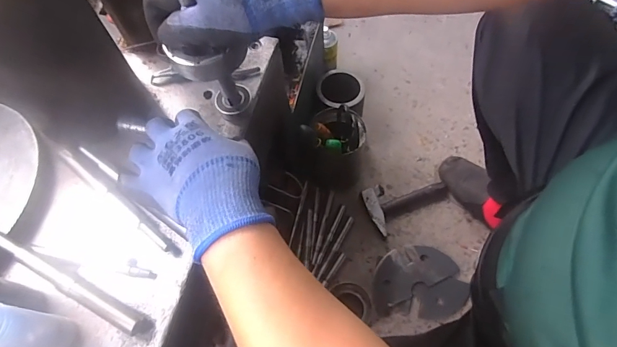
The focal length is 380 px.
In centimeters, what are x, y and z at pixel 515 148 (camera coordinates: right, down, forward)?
(30.5, -3.7, 55.4)

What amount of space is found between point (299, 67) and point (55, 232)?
51.6 cm

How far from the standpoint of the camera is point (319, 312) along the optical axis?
0.842ft

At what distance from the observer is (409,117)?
977mm

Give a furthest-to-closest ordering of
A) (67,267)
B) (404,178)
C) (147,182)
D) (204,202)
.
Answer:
(404,178), (67,267), (147,182), (204,202)

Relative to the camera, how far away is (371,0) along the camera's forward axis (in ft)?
1.12

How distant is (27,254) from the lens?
14.59 inches

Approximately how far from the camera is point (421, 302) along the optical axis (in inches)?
30.00

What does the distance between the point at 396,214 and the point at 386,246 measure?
0.08 m

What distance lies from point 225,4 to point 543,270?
0.35 metres

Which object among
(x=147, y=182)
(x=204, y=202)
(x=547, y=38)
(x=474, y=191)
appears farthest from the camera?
(x=474, y=191)

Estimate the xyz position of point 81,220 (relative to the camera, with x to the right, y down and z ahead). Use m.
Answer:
(-0.249, 0.052, 0.413)

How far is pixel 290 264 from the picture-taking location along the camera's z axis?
0.28 meters

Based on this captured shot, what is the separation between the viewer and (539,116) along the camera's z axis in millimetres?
520

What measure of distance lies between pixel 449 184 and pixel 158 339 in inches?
26.87

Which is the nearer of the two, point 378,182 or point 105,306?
point 105,306

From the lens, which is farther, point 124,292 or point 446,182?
point 446,182

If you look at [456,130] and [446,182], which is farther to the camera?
[456,130]

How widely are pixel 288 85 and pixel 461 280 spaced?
52.8cm

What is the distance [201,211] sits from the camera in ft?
0.94

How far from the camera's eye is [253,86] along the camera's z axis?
0.49m

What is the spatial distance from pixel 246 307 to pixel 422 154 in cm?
76.4

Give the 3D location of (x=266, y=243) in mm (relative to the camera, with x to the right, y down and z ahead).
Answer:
(-31, 52, 276)
